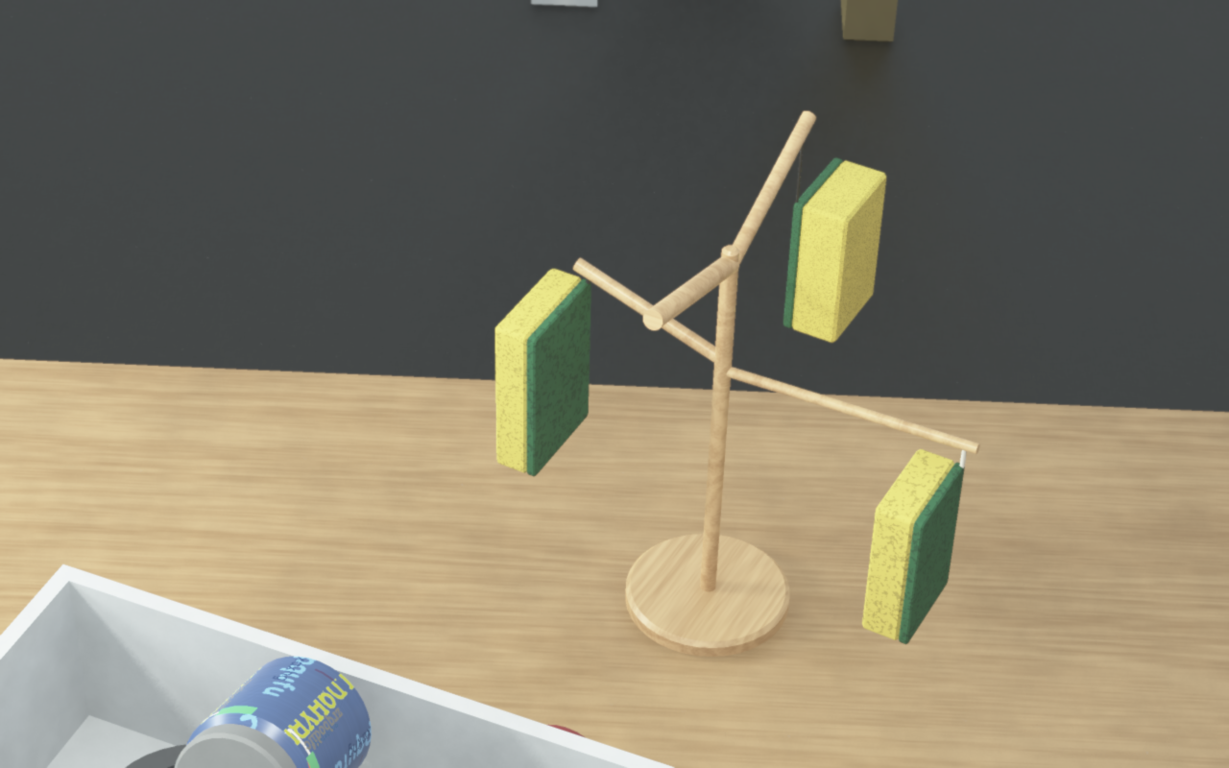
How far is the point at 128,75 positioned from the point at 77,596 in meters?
2.451

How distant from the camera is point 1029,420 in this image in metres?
1.852

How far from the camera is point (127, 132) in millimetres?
3744

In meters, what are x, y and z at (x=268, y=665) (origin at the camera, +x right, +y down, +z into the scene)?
(-0.197, 0.160, 1.438)

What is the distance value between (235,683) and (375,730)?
94 mm

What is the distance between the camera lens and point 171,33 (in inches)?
156.11

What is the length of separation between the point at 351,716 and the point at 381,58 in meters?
2.607

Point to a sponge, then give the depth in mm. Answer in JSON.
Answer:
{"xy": [912, 545], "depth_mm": 1488}

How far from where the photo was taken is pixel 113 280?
346.2 centimetres

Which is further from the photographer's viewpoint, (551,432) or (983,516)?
(983,516)

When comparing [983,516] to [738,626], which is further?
[983,516]

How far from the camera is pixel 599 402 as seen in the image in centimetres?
185.4

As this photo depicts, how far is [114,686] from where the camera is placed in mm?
1567

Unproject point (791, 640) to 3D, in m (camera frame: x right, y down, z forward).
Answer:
(0.117, 0.170, 1.668)

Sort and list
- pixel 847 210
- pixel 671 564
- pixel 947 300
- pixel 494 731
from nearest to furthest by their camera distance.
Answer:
pixel 494 731, pixel 847 210, pixel 671 564, pixel 947 300

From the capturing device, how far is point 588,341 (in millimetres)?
1612

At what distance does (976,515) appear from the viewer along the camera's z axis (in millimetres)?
1769

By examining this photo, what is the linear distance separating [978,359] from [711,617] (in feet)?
5.822
